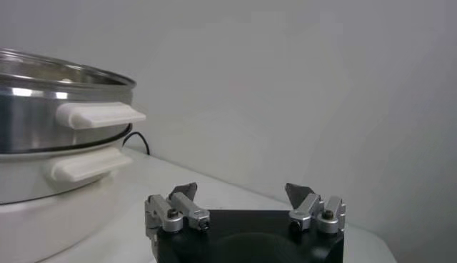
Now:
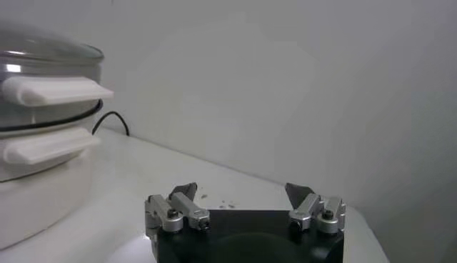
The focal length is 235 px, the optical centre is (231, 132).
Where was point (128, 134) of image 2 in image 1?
[148, 154]
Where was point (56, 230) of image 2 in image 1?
[85, 246]
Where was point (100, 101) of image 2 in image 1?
[130, 124]
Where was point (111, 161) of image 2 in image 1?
[133, 180]
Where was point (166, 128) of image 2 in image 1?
[184, 149]
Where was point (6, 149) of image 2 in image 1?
[53, 167]
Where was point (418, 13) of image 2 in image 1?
[433, 41]
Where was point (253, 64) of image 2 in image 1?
[270, 88]
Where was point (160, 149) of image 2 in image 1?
[178, 168]
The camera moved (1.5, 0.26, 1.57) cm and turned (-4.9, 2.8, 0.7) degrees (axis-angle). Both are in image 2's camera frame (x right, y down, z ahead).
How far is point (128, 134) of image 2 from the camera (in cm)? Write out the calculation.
Same point in image 1: (148, 154)
Lens distortion: small
Corrected for the turn = (148, 154) rotated by (4.9, -2.8, -0.7) degrees = (135, 135)
Disparity in x = 135 − 128 = 7 px, too small to triangulate
Estimated depth ≈ 63.6 cm
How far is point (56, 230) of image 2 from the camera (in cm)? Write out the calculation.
Same point in image 1: (85, 246)
Lens distortion: small
Corrected for the turn = (85, 246) rotated by (4.9, -2.8, -0.7) degrees = (76, 227)
Disparity in x = 76 − 56 = 20 px
Pixels from centre = 76 − 231 = -155 px
Depth = (focal length × move right − pixels from centre × move ahead) / disparity = (235 × 1.5 − (-155) × 1.57) / 20 = (352.5 − (-243.35)) / 20 = 595.85 / 20 = 29.8 cm
